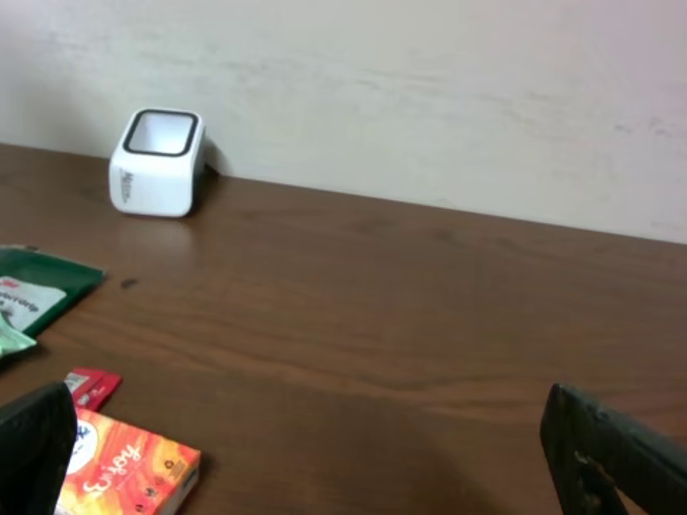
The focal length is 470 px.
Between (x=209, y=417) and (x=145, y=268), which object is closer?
(x=209, y=417)

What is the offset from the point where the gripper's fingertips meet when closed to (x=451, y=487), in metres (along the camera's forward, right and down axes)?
(0.177, 0.070, 0.097)

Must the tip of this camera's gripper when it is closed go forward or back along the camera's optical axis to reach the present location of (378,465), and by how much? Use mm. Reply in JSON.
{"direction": "forward", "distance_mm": 182}

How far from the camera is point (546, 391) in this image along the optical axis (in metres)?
0.353

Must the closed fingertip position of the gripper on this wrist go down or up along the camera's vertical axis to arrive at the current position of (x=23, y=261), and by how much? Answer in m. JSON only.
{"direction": "up", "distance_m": 0.031}

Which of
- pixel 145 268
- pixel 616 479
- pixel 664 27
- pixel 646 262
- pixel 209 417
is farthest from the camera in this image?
pixel 646 262

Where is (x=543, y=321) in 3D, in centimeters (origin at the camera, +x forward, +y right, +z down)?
(43.1, 17.7, 5.7)

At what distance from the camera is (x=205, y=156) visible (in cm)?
60.3

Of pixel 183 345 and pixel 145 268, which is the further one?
pixel 145 268

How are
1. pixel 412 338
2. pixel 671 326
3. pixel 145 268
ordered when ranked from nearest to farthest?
pixel 412 338 → pixel 145 268 → pixel 671 326

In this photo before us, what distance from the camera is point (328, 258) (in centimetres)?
46.9

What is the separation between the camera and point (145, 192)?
47.1 cm

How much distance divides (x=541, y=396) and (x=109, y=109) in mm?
585

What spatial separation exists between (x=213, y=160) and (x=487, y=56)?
353 millimetres

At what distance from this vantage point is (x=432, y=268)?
0.483 meters

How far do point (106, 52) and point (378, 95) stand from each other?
338 mm

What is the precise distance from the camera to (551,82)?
531 millimetres

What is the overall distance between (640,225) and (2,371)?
684 mm

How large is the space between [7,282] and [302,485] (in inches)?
10.82

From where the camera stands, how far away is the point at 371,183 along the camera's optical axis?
0.605m

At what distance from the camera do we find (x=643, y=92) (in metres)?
0.531

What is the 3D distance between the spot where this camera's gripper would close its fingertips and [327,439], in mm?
205

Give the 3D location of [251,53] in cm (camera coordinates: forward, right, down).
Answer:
(53.7, -10.9, -24.0)

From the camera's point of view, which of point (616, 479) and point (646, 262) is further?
point (646, 262)

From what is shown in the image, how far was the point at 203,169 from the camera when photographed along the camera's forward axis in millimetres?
613

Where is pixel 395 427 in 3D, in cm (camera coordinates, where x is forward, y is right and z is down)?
(30.2, 3.3, 10.9)

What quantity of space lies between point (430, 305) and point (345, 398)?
0.467ft
